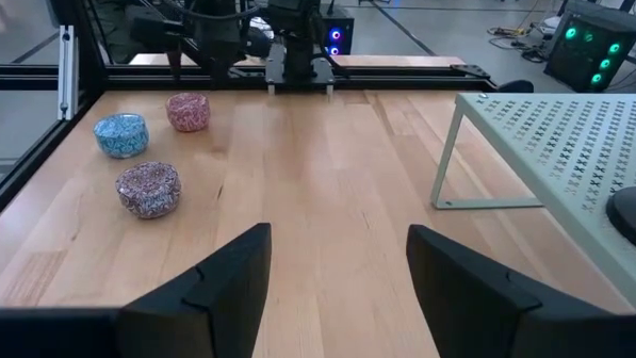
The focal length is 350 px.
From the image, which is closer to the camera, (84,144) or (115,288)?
(115,288)

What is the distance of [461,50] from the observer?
11.304 feet

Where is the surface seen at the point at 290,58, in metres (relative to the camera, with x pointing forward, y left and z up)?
(0.616, 0.050, 0.216)

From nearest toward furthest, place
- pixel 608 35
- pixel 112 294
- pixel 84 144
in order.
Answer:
pixel 112 294, pixel 84 144, pixel 608 35

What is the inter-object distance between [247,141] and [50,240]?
0.260 m

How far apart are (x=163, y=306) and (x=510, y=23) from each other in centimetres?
518.8

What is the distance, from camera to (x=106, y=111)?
551mm

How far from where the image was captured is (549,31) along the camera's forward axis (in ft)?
11.498

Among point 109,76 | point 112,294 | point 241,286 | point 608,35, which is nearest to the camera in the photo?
point 241,286

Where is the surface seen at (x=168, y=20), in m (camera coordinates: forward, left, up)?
(0.437, 0.192, 0.203)

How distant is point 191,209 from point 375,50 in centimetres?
321.4

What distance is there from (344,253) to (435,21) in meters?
4.594

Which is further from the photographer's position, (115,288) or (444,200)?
(444,200)

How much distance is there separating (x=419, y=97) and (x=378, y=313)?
46.6 centimetres

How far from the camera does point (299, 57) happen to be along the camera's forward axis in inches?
24.13

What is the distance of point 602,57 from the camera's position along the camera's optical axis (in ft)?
8.787

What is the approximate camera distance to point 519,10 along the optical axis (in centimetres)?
470.7

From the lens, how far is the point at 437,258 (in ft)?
0.281

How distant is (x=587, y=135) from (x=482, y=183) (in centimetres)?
17.0

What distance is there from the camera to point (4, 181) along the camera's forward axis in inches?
15.66

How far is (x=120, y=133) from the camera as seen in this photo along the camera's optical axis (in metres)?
0.429

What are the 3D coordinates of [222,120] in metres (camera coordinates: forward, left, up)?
(0.542, 0.151, 0.091)
